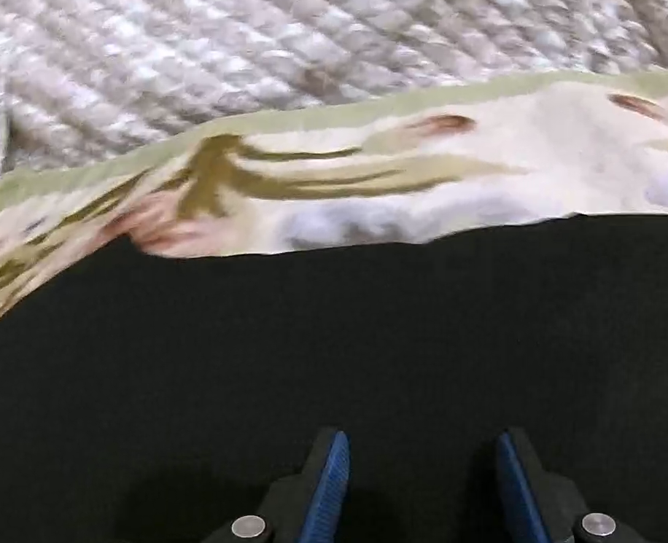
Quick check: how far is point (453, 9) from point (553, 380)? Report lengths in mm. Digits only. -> 437
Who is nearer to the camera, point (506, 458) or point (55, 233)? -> point (506, 458)
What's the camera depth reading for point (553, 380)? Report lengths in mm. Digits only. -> 130
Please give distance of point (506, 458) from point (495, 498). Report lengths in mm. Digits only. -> 23
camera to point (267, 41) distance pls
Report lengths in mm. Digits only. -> 463
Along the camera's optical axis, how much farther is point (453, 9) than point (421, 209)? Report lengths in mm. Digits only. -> 158
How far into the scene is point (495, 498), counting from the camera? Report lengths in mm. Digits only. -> 110
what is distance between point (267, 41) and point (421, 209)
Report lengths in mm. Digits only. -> 332
